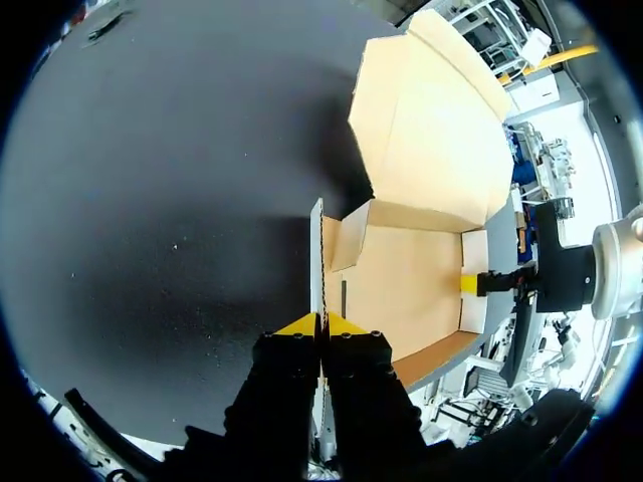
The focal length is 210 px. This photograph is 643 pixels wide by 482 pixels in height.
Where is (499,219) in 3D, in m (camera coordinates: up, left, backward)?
(0.034, -0.382, -0.341)

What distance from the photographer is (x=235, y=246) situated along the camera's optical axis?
0.128 metres

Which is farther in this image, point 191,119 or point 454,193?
point 454,193

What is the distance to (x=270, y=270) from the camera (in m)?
0.136

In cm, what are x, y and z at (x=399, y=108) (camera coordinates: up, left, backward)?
(7.8, -4.7, -10.8)

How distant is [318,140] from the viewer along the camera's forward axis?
161 millimetres

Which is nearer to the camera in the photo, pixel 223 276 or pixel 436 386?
pixel 223 276

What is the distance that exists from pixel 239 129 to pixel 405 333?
229mm

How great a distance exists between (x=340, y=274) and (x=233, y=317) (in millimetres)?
82

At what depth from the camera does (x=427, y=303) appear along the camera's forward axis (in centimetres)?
19.6

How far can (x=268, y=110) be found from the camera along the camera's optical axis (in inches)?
5.69

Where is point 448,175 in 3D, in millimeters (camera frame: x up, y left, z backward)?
(49, -103, -147)

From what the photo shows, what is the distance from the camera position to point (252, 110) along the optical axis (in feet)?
0.455

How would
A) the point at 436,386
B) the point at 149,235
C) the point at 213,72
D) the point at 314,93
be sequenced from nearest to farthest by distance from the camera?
1. the point at 149,235
2. the point at 213,72
3. the point at 314,93
4. the point at 436,386

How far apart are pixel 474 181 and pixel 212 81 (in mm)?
256

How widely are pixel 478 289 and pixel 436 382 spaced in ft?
6.150

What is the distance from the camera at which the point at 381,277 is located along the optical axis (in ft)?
0.561

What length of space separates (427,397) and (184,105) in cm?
218.8

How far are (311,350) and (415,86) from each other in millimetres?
161

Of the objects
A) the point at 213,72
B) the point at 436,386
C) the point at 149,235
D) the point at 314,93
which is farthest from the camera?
the point at 436,386

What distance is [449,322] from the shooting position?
0.213 m

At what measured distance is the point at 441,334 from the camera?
20.6cm

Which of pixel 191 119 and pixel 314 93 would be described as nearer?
pixel 191 119
